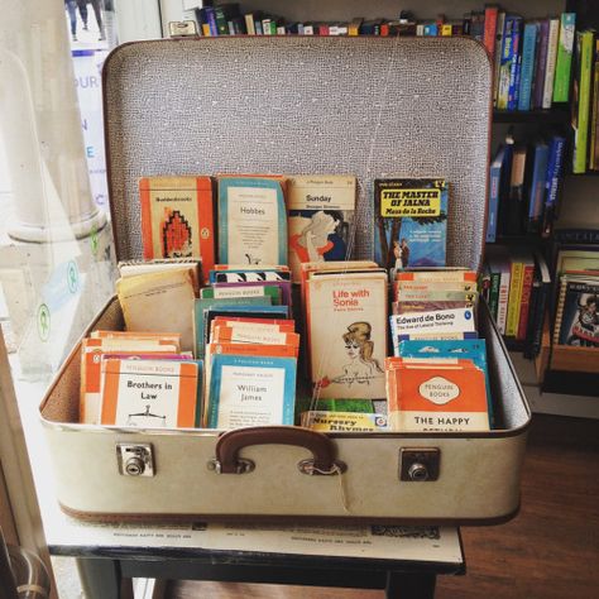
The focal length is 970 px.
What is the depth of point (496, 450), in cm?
94.5
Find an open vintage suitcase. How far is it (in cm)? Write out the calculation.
Location: (295, 135)
Edge pixels: (279, 518), (310, 41)
Apparent size = √((310 - 279)² + (518 - 41)²) = 478 px
Real size ≈ 58.8 cm
Depth = focal length · real size / apparent size = 970 · 58.8 / 478 = 119.3 cm
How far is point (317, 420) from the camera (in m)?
1.06
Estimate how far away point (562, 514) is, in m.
1.77
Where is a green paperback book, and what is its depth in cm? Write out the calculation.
Location: (581, 99)
Edge pixels: (579, 172), (586, 30)
Apparent size = √((586 - 579)² + (172 - 30)²) = 142 px
Real size ≈ 25.6 cm
Depth = focal length · real size / apparent size = 970 · 25.6 / 142 = 174.9 cm
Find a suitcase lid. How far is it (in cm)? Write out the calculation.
Location: (305, 119)
Edge pixels: (104, 108), (487, 127)
Apparent size = √((487 - 104)² + (127 - 108)²) = 383 px
Real size ≈ 48.0 cm
Depth = focal length · real size / apparent size = 970 · 48.0 / 383 = 121.6 cm
